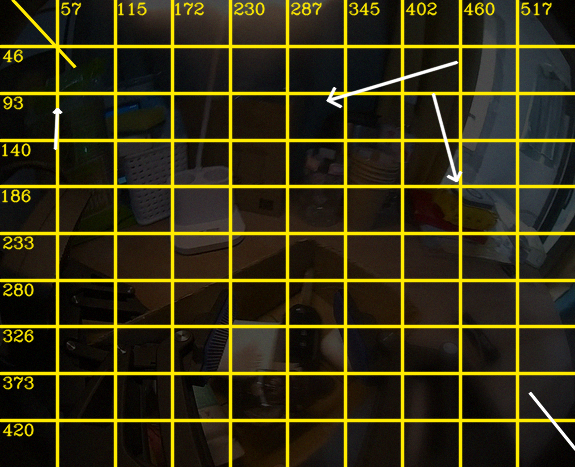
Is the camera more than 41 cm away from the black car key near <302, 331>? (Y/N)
N
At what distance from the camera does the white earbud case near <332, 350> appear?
around 16.0 cm
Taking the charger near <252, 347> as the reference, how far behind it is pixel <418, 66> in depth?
around 9.8 cm
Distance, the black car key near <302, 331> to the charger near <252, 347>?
around 4.8 cm
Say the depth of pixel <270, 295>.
around 20.3 cm
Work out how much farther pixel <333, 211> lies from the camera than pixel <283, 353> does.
around 16.6 cm
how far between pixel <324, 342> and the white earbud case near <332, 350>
around 1.0 cm
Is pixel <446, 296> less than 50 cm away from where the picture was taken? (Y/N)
Y
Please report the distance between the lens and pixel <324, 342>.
around 16.7 cm
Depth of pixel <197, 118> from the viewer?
around 25.4 cm
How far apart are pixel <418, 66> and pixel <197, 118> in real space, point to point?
around 36.1 cm
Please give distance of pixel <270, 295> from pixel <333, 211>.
around 16.7 cm
